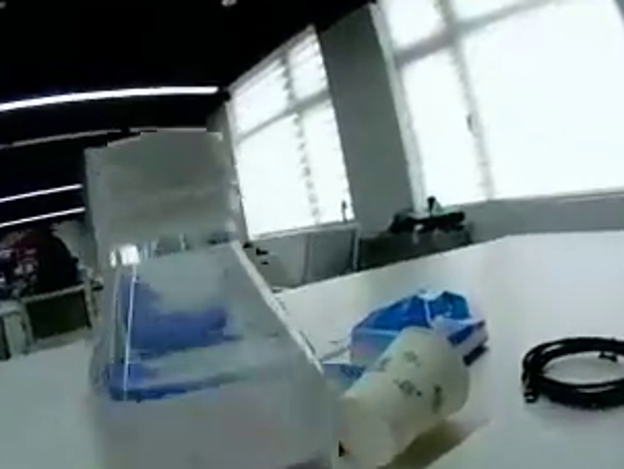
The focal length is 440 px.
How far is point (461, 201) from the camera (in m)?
2.574
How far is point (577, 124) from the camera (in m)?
1.777
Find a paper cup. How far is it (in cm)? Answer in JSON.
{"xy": [418, 383], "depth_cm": 26.0}
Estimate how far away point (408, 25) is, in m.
2.558
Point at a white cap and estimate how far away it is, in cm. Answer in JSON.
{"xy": [164, 182], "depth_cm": 8.0}
